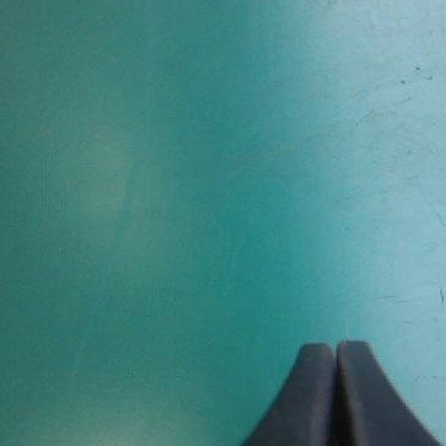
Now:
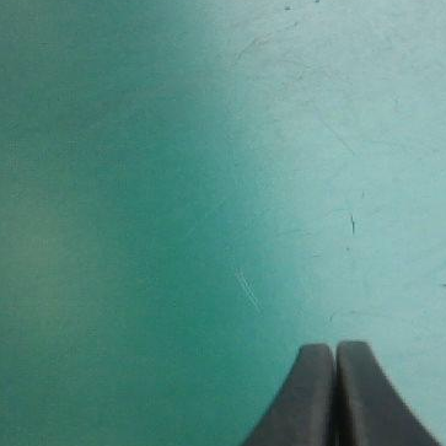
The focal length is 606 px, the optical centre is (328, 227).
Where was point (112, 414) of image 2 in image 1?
[233, 435]
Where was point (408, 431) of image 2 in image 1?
on the gripper
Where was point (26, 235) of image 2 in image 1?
[169, 269]
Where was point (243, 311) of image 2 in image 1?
hidden
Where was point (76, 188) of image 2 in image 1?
[211, 232]
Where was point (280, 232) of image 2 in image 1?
[379, 297]
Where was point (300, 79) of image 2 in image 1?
[408, 154]
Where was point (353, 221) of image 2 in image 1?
[442, 295]
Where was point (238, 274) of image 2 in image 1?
[341, 329]
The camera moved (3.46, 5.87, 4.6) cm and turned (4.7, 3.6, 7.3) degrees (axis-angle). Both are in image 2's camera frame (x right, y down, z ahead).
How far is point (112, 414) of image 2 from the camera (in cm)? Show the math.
In image 1: (233, 435)
Lens distortion: small
With the camera's turn undone = (233, 435) rotated by (-4.7, -3.6, -7.3) degrees = (222, 508)
Shift in x = 222 - 112 = 110 px
Pixels from centre = 222 - 328 = -106 px
Depth = (focal length × move right - pixels from centre × move ahead) / shift = (606 × 3.46 - (-106) × 4.6) / 110 = (2096.76 - (-487.6)) / 110 = 2584.36 / 110 = 23.5 cm
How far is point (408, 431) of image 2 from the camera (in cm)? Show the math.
In image 1: it moves with the camera, so can't triangulate
Depth by eye ≈ 8.4 cm
